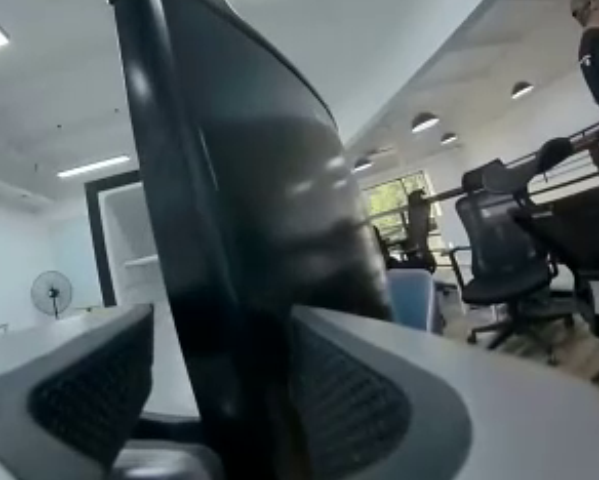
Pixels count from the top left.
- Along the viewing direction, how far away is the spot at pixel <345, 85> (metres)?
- About 4.16 m.
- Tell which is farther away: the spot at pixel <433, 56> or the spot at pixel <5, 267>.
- It's the spot at pixel <5, 267>.
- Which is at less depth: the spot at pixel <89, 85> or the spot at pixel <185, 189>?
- The spot at pixel <185, 189> is in front.
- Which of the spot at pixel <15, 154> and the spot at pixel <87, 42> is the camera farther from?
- The spot at pixel <15, 154> is further.
